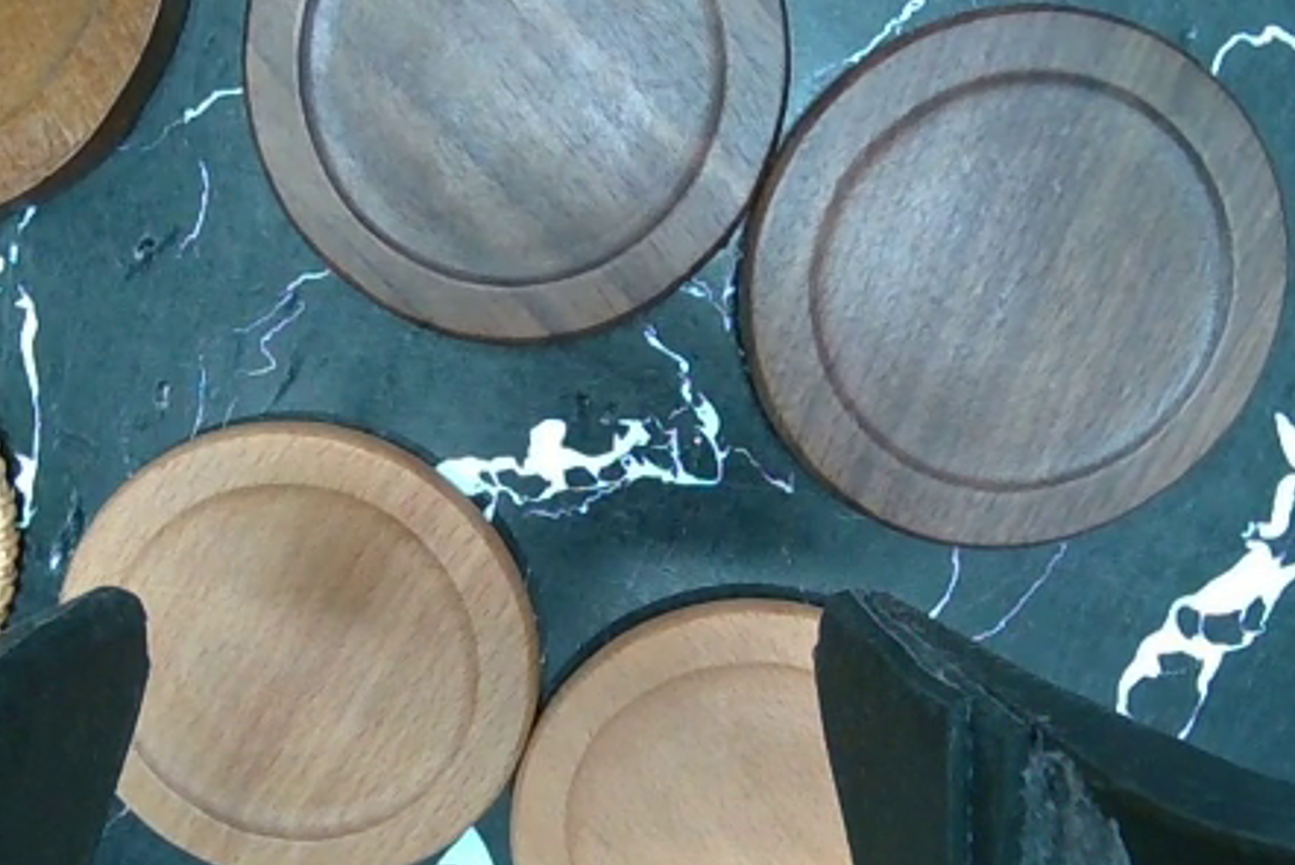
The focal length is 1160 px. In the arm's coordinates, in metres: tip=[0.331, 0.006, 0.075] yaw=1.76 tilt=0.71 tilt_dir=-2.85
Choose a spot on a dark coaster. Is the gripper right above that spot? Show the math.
Dark coaster: pixel (517, 45)
Going straight down, the gripper lands at: (515, 512)
Error right in the image ≈ 0.000 m
Error up in the image ≈ 0.079 m
Image right, in the arm's axes = (cos(yaw), sin(yaw)) = (cos(1.76), sin(1.76)) = (-0.188, 0.982)
Image up, in the arm's axes = (-sin(yaw), cos(yaw)) = (-0.982, -0.188)
Move = error right × image right + error up × image up = 0.000 × (-0.188, 0.982) + 0.079 × (-0.982, -0.188) = (-0.078, -0.015) m
Target = tip + move = (0.331, 0.006) + (-0.078, -0.015) = (0.253, -0.009) m
Distance to move = √((-0.078)² + (-0.015)²) = 0.079 m
Lined up (within 0.02 m)? 0.079 ≥ 0.02, so no
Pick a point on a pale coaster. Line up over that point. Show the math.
Pale coaster: pixel (309, 690)
Going straight down, the gripper lands at: (515, 512)
Error right in the image ≈ -0.038 m
Error up in the image ≈ -0.034 m
Image right, in the arm's axes = (cos(yaw), sin(yaw)) = (cos(1.76), sin(1.76)) = (-0.188, 0.982)
Image up, in the arm's axes = (-sin(yaw), cos(yaw)) = (-0.982, -0.188)
Move = error right × image right + error up × image up = -0.038 × (-0.188, 0.982) + (-0.034) × (-0.982, -0.188) = (0.041, -0.031) m
Target = tip + move = (0.331, 0.006) + (0.041, -0.031) = (0.372, -0.025) m
Distance to move = √(0.041² + (-0.031)²) = 0.051 m
Lined up already (within 0.02 m)? 0.051 ≥ 0.02, so no
